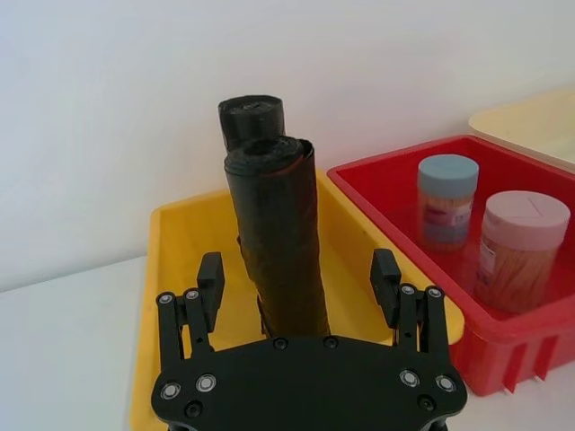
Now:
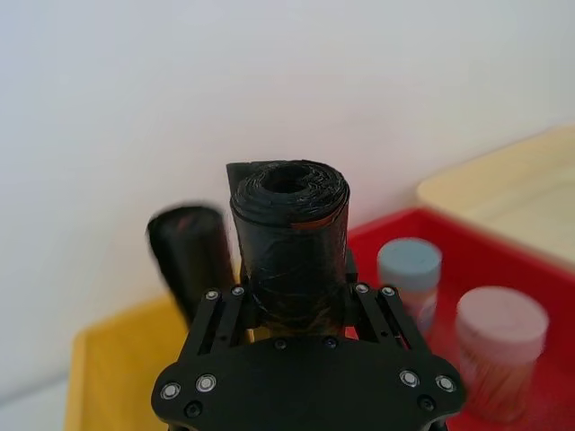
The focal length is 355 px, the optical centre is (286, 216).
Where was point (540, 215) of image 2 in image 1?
out of view
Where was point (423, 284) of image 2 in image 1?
[459, 189]
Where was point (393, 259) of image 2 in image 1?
[433, 168]
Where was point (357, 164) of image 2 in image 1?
[411, 88]
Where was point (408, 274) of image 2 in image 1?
[445, 178]
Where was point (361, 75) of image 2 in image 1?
out of view
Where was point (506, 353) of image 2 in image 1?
[525, 238]
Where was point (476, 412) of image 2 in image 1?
[492, 302]
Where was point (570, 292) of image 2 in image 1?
out of view
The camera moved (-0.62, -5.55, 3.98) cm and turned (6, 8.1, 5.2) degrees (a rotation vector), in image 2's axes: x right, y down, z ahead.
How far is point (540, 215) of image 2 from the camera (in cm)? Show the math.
In image 1: out of view, so can't triangulate
Depth by eye ~ 46.2 cm
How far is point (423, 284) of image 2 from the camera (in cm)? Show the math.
In image 1: (459, 189)
Lens distortion: small
Without the rotation = (459, 189) rotated by (-6, -8.1, -5.2) degrees = (399, 214)
Parallax in y = 214 - 284 = -70 px
Pixels from centre = 214 - 216 = -2 px
Depth = (focal length * move down - pixels from centre * move ahead) / parallax = (355 * (-5.55) - (-2) * 3.98) / (-70) = (-1970.25 - (-7.96)) / (-70) = -1962.29 / (-70) = 28.0 cm
